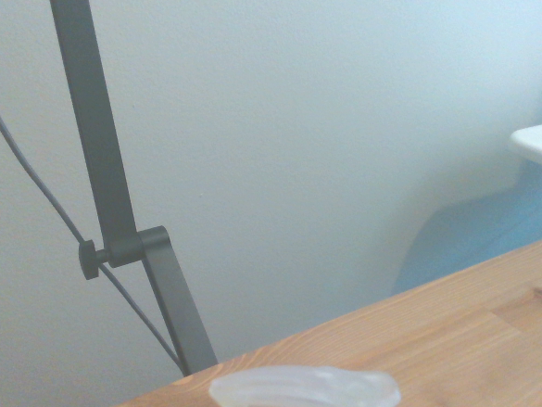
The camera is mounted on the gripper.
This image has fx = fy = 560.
Tell me the distance between the camera and pixel [503, 311]. Use m. -> 0.467 m
quick check: pixel [73, 46] or pixel [276, 96] closer to cam? -> pixel [73, 46]
Tell me how far into the scene pixel [296, 359] sits, measured from the camera. Use m. -> 0.404 m
How much deeper does pixel [280, 121] sit in the image than pixel [51, 103]? Use m. -> 0.143 m
